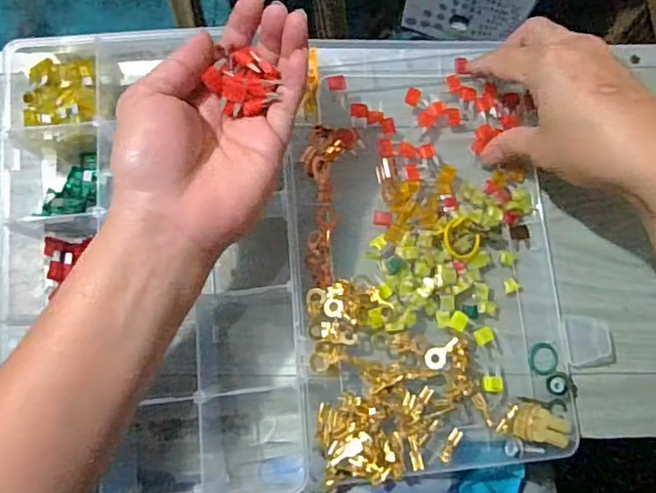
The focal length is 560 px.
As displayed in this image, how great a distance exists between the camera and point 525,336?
0.358 meters

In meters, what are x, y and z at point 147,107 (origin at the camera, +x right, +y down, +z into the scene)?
(-0.086, -0.066, 0.265)

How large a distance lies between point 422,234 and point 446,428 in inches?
4.64

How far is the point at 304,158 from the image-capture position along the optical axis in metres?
0.350

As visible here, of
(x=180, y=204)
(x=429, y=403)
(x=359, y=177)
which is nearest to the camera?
(x=180, y=204)

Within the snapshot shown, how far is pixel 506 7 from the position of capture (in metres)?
1.062

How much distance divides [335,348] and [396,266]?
0.064m

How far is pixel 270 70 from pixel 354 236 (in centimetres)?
12.7

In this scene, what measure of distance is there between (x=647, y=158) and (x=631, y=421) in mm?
177

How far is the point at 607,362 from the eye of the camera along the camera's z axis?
0.357 metres

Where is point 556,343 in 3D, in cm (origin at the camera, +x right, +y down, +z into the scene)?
(14.5, 6.1, 35.4)

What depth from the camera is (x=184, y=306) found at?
0.898 ft

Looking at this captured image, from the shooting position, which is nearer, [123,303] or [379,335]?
[123,303]

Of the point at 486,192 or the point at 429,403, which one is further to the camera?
the point at 486,192

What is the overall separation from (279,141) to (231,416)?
6.96 inches

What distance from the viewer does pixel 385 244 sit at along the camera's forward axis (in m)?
0.350

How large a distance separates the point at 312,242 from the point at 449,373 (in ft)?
0.376

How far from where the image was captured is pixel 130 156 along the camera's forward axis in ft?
0.840

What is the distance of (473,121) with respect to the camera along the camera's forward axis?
38.3 cm

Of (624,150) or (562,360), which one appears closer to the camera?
(624,150)

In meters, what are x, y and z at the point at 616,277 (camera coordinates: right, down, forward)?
(0.188, 0.020, 0.364)

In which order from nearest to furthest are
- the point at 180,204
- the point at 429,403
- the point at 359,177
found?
the point at 180,204, the point at 429,403, the point at 359,177

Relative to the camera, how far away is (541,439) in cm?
33.1
